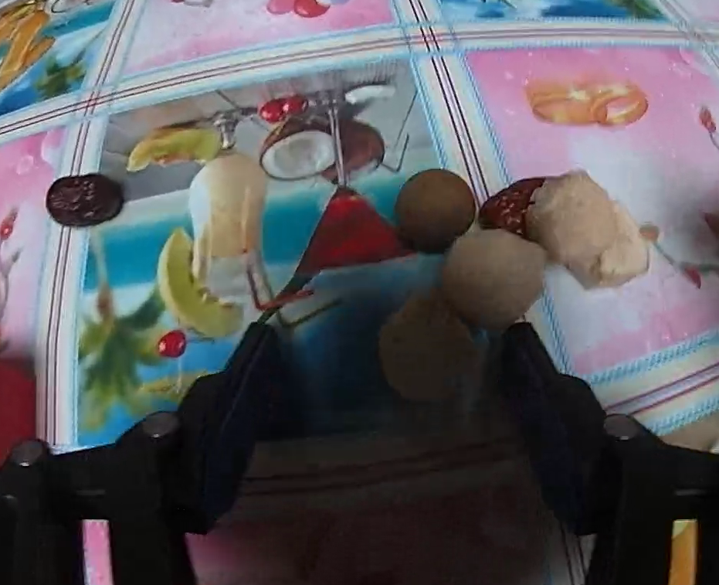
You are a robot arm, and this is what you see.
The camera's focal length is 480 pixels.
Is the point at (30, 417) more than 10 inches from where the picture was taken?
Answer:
no
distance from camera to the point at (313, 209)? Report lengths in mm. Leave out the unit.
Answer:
144
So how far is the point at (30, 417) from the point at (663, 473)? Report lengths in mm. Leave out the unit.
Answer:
163
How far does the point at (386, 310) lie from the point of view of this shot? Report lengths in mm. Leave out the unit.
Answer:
131
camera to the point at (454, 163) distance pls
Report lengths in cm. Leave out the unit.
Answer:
14.7
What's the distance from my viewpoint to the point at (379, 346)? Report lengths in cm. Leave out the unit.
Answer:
11.9
